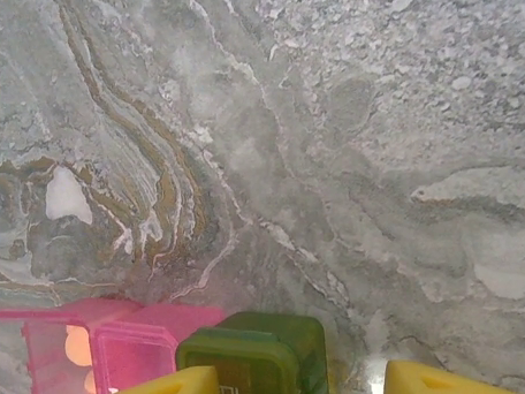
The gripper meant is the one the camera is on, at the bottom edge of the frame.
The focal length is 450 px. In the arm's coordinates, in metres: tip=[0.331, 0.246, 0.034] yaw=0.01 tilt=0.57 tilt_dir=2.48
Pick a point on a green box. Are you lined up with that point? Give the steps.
Green box: at (268, 357)
Spot straight below the gripper: (302, 385)
Gap right in the picture ≈ -0.004 m
Gap up in the picture ≈ 0.008 m
Picture right, in the arm's axes = (cos(yaw), sin(yaw)) = (cos(0.01), sin(0.01)) = (1.000, 0.010)
Picture up, in the arm's axes = (-sin(yaw), cos(yaw)) = (-0.010, 1.000)
Move = gap right × picture right + gap up × picture up = -0.004 × (1.000, 0.010) + 0.008 × (-0.010, 1.000) = (-0.004, 0.008) m
New position = tip + move = (0.331, 0.246) + (-0.004, 0.008) = (0.327, 0.254) m
Length of the move = √((-0.004)² + 0.008²) = 0.009 m
Lined up (within 0.02 m)? 0.009 < 0.02, so yes
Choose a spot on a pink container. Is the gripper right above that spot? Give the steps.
Pink container: at (126, 340)
Spot straight below the gripper: (302, 385)
Gap right in the picture ≈ -0.046 m
Gap up in the picture ≈ 0.003 m
Picture right, in the arm's axes = (cos(yaw), sin(yaw)) = (cos(0.01), sin(0.01)) = (1.000, 0.010)
Picture up, in the arm's axes = (-sin(yaw), cos(yaw)) = (-0.010, 1.000)
Move = gap right × picture right + gap up × picture up = -0.046 × (1.000, 0.010) + 0.003 × (-0.010, 1.000) = (-0.046, 0.003) m
New position = tip + move = (0.331, 0.246) + (-0.046, 0.003) = (0.285, 0.249) m
Length of the move = √((-0.046)² + 0.003²) = 0.046 m
Lined up (within 0.02 m)? 0.046 ≥ 0.02, so no
